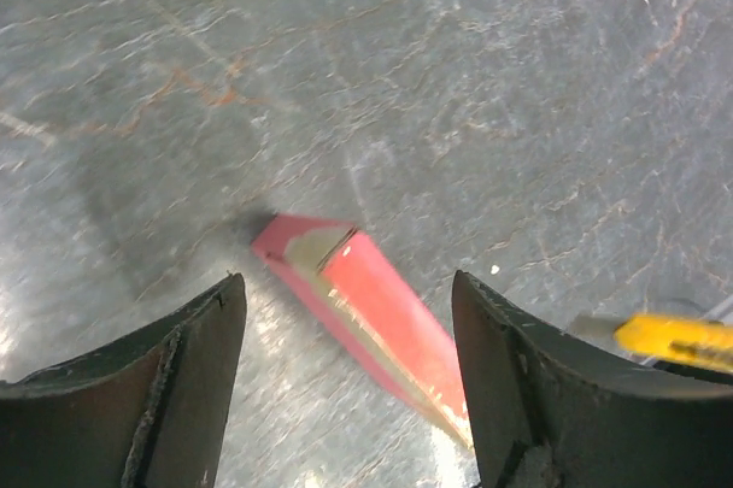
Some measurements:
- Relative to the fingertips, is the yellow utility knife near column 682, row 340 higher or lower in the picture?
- lower
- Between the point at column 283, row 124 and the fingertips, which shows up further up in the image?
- the point at column 283, row 124
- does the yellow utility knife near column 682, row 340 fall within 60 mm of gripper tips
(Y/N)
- N
